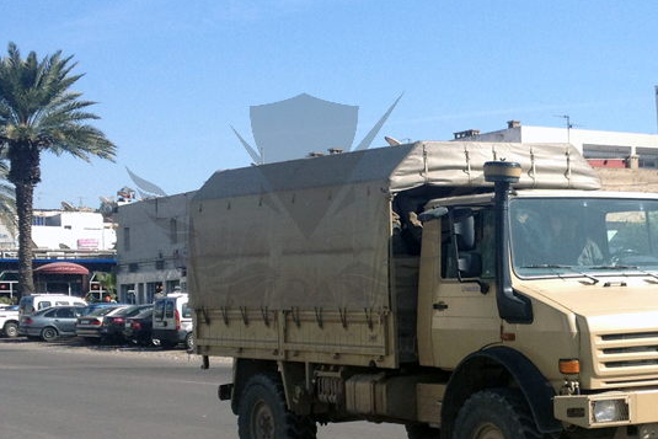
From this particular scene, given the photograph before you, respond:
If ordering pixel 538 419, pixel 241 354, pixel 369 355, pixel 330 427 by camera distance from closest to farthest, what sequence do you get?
pixel 538 419
pixel 369 355
pixel 241 354
pixel 330 427

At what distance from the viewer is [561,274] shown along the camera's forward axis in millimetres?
8334

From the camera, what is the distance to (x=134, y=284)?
6100 cm

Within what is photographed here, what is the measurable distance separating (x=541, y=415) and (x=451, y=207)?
1.83m

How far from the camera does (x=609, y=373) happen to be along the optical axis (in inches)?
300

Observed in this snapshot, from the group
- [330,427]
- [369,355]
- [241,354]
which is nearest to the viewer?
[369,355]

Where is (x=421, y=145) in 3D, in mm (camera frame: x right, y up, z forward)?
(739, 592, 9234)

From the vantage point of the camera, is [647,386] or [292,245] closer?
[647,386]

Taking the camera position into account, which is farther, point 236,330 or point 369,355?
point 236,330

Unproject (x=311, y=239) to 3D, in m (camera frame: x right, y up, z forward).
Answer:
(-0.15, -0.17, 9.99)

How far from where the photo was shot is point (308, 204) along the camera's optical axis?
33.3 feet

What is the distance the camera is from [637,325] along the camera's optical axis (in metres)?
7.74

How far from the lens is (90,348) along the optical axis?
42.4 metres

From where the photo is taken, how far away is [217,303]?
449 inches

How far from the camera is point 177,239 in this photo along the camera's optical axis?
14387 millimetres

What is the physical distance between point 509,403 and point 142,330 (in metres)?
33.7

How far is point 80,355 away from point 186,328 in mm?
3604

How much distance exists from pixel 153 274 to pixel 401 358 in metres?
50.1

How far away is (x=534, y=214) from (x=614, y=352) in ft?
4.29

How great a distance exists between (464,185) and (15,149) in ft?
139

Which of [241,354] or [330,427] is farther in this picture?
[330,427]

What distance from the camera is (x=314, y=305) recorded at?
32.7 feet

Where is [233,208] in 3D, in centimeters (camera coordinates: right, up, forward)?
(-94, 11, 1120)
